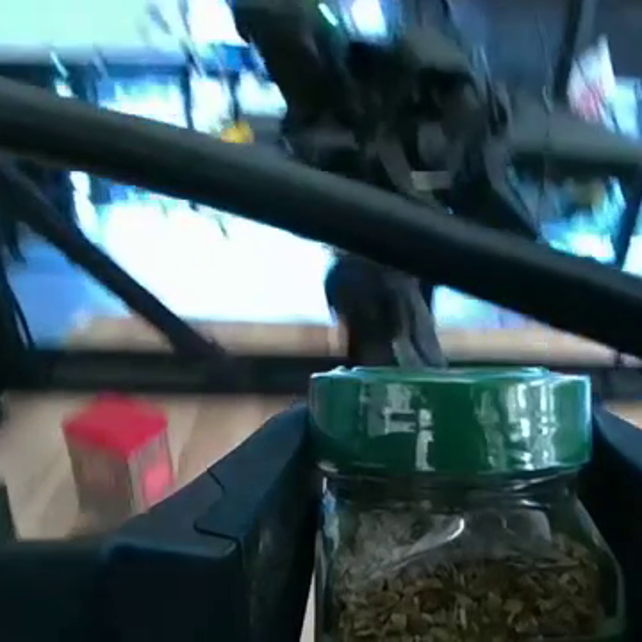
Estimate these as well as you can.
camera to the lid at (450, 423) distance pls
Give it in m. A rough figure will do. Its depth is about 0.07 metres.
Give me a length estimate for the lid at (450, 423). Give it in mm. It's 38 millimetres long.
